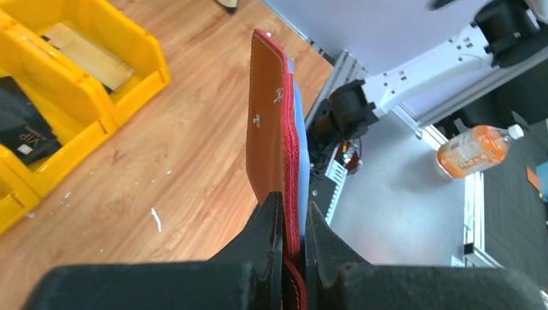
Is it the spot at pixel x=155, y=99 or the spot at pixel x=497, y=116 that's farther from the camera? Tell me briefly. The spot at pixel x=497, y=116, I'd say.
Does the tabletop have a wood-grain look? Yes, the tabletop has a wood-grain look.
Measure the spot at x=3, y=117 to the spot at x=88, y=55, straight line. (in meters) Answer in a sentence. They're about 0.142m apart.
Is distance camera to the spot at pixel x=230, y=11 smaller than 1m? Yes.
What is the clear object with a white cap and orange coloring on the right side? It is a plastic bottle.
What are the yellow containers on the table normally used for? They are normally used for storing and sorting small items.
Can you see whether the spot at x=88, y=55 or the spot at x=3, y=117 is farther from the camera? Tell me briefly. Farther: the spot at x=88, y=55
